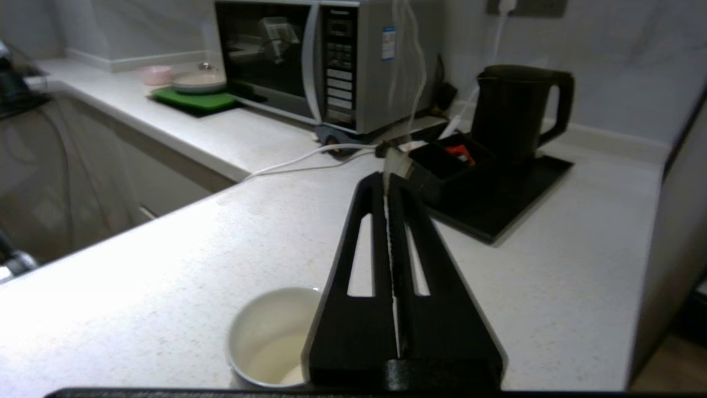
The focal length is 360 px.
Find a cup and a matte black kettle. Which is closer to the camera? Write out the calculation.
Cup: pixel (268, 329), depth ~ 28.1 cm
Matte black kettle: pixel (514, 84), depth ~ 58.7 cm
Depths: 28.1 < 58.7
Closer to the camera: cup
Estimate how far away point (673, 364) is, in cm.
102.4
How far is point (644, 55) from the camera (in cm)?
70.1
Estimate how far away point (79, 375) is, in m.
0.335
